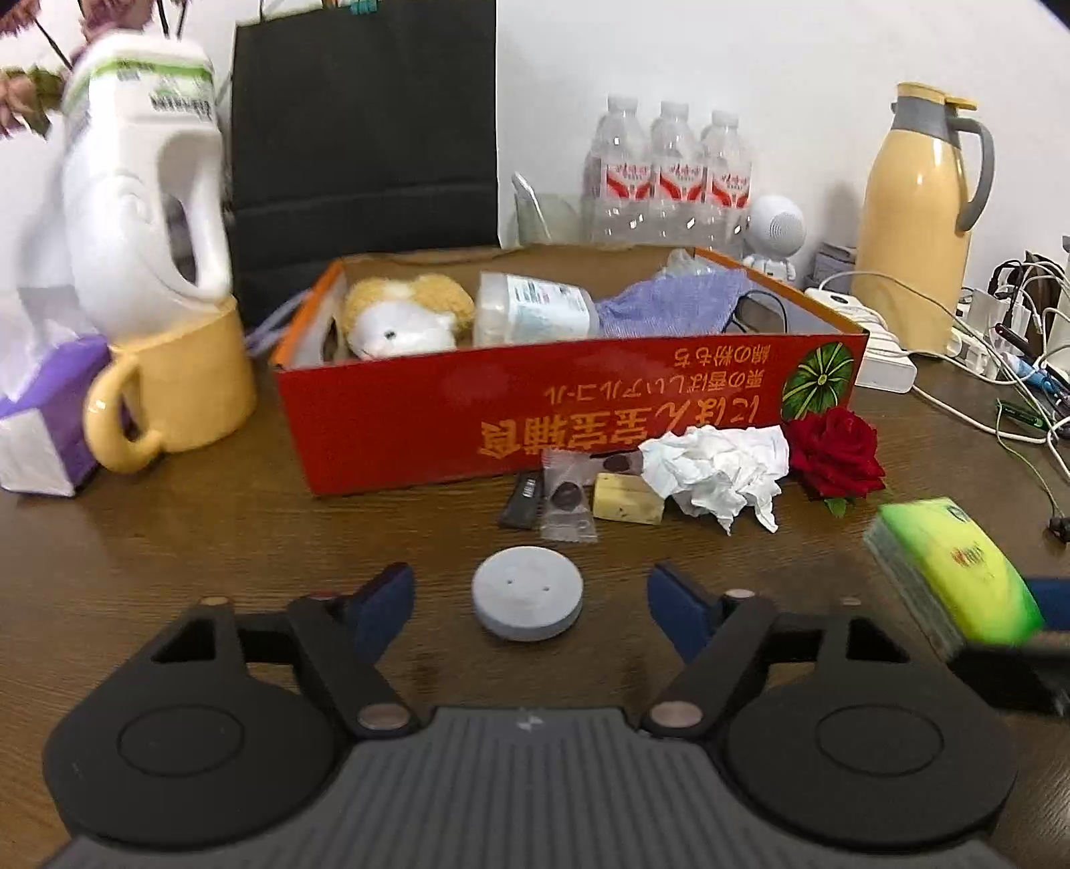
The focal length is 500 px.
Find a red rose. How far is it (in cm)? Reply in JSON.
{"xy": [836, 452], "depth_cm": 22.1}
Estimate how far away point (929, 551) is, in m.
0.109
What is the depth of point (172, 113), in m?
0.194
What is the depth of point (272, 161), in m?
0.352
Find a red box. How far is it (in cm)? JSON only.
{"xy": [569, 408], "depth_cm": 22.9}
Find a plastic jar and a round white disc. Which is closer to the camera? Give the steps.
Plastic jar: pixel (532, 311), depth ≈ 32.2 cm
Round white disc: pixel (527, 592), depth ≈ 17.4 cm
Compare the depths: 17.4 < 32.2
Closer: round white disc
